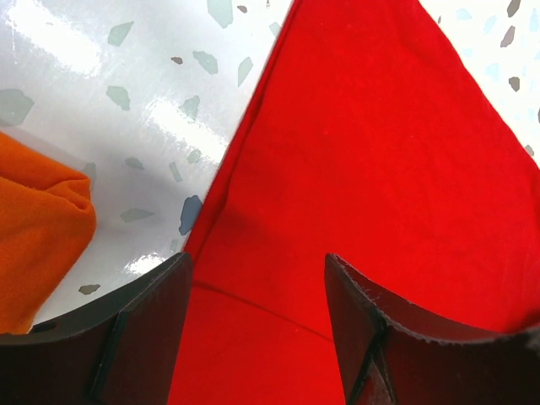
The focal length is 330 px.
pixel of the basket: Not in frame
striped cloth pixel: Can't see any striped cloth
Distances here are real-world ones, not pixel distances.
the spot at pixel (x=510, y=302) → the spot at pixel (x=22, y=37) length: 472mm
